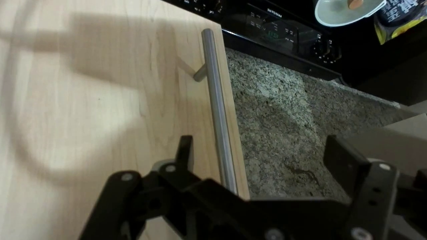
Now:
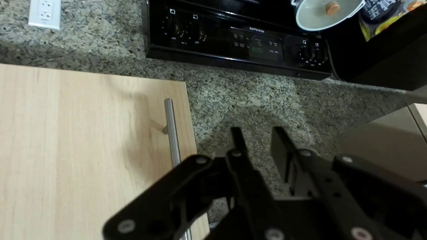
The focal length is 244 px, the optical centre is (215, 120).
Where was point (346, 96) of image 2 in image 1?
[350, 102]
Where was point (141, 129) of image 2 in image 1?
[165, 67]
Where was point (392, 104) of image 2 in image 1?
[389, 117]
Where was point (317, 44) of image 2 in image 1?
[330, 41]
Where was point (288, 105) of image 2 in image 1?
[296, 101]
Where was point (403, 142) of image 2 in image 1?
[417, 151]
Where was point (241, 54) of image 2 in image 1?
[256, 36]
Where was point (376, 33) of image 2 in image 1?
[392, 36]
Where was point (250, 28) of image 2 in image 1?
[268, 9]
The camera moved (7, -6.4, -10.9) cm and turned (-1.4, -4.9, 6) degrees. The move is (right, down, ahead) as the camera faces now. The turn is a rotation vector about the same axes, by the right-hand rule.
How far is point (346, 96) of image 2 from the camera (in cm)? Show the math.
In image 1: (350, 102)
Lens distortion: small
With the camera's turn undone = (350, 102) rotated by (1.4, 4.9, -6) degrees = (376, 79)
Parallax in x = 376 − 346 = 30 px
Pixels from centre = 376 − 215 = 161 px
Depth = (focal length × move right − pixels from centre × move ahead) ÷ parallax = (244 × 7 − 161 × (-10.9)) ÷ 30 = (1708 − (-1754.9)) ÷ 30 = 3462.9 ÷ 30 = 115.4 cm
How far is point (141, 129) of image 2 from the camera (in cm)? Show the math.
In image 1: (165, 67)
Lens distortion: small
With the camera's turn undone = (165, 67) rotated by (1.4, 4.9, -6) degrees = (181, 66)
Parallax in y = 66 − 129 = -63 px
Pixels from centre = 66 − 120 = -54 px
Depth = (focal length × move down − pixels from centre × move ahead) ÷ parallax = (244 × (-6.4) − (-54) × (-10.9)) ÷ (-63) = (-1561.6 − 588.6) ÷ (-63) = -2150.2 ÷ (-63) = 34.1 cm
